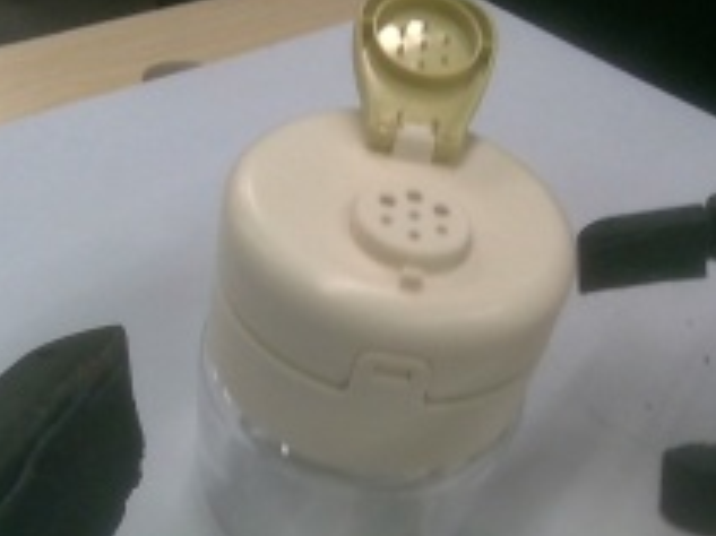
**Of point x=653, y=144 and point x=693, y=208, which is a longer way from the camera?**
Point x=653, y=144.

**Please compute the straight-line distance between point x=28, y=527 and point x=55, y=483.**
0.6 cm.

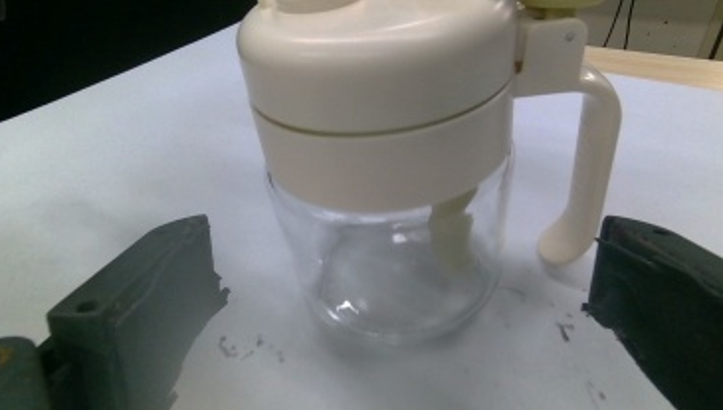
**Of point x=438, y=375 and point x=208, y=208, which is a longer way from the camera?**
Point x=208, y=208.

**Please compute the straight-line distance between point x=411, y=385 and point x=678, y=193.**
16.3 cm.

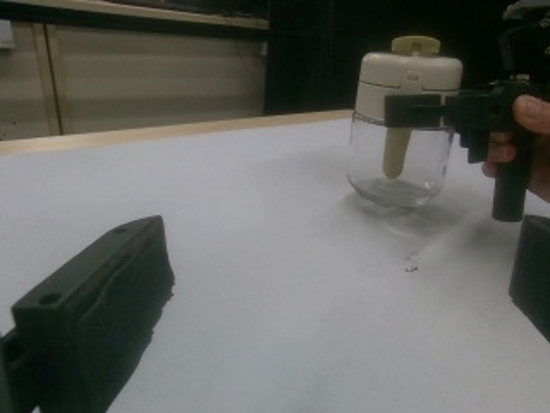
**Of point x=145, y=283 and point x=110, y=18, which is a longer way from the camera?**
Point x=110, y=18.

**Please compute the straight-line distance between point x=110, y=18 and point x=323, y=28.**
76.2 cm.

